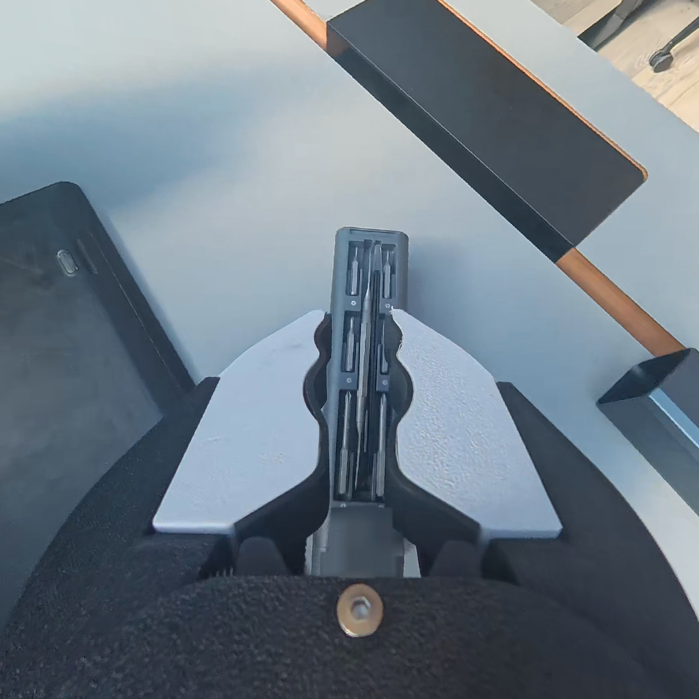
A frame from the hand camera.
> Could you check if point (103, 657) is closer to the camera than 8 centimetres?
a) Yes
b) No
a) Yes
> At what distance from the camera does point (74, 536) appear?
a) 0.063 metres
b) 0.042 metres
a) 0.063 metres
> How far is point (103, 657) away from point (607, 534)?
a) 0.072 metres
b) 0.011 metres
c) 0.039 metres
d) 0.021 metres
a) 0.072 metres
